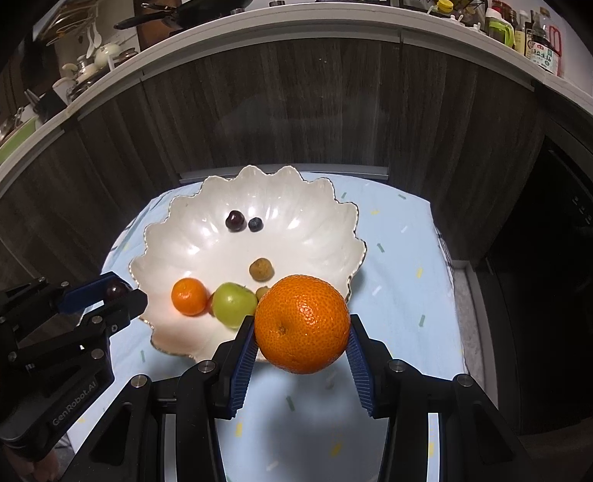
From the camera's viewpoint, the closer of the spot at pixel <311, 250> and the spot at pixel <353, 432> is the spot at pixel <353, 432>.
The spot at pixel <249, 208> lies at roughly 356 mm from the camera.
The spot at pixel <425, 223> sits 320 mm from the camera.
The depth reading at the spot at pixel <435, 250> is 286 mm.
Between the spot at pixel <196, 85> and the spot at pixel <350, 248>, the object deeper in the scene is the spot at pixel <196, 85>.
